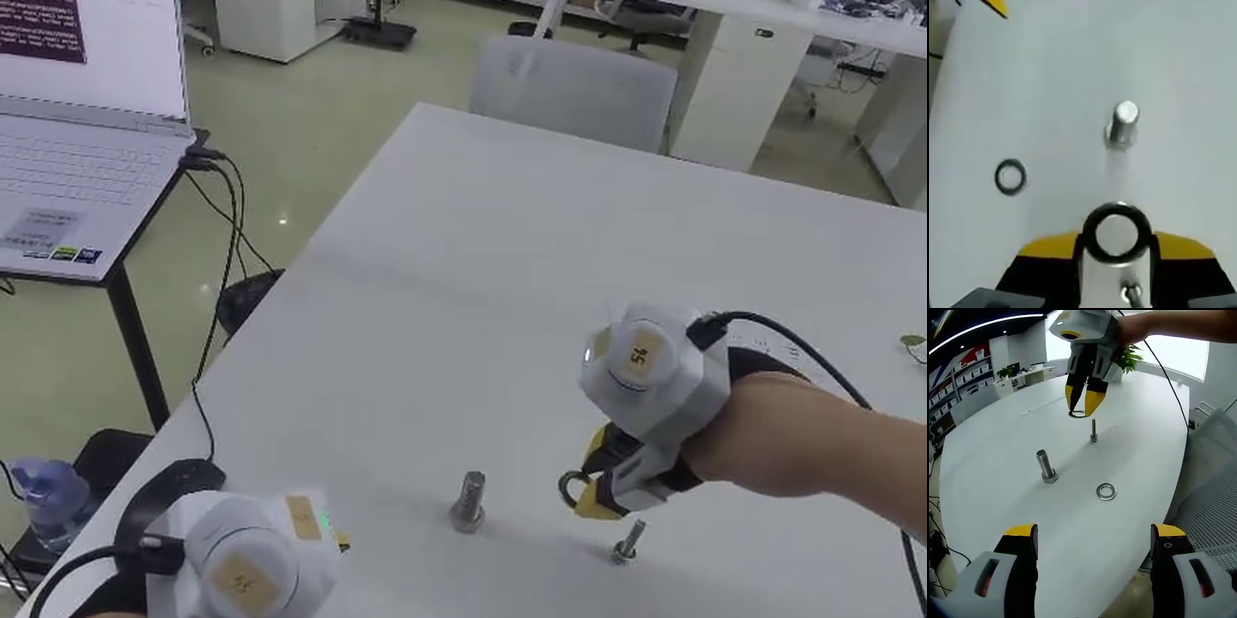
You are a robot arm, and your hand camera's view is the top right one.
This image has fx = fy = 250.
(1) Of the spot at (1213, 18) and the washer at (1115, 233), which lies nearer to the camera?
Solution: The washer at (1115, 233) is closer to the camera.
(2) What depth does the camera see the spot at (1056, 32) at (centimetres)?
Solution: 27.6 centimetres from the camera.
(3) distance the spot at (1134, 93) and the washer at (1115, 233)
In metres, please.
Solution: It's about 0.142 metres.
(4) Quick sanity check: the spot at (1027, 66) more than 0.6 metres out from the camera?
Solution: No.
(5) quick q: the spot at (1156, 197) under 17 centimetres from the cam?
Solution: No.
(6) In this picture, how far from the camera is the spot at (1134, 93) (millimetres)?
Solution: 254 millimetres, roughly.
